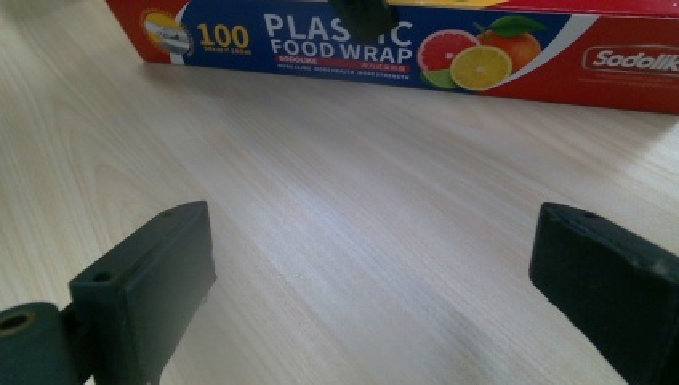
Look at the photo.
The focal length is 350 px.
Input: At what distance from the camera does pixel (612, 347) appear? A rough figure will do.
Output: 7 centimeters
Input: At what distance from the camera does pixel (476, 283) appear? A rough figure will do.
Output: 15 centimeters
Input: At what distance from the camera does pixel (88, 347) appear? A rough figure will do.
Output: 6 centimeters
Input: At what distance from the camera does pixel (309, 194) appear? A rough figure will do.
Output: 18 centimeters
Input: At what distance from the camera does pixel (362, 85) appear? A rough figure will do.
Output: 22 centimeters
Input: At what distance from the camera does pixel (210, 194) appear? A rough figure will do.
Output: 19 centimeters
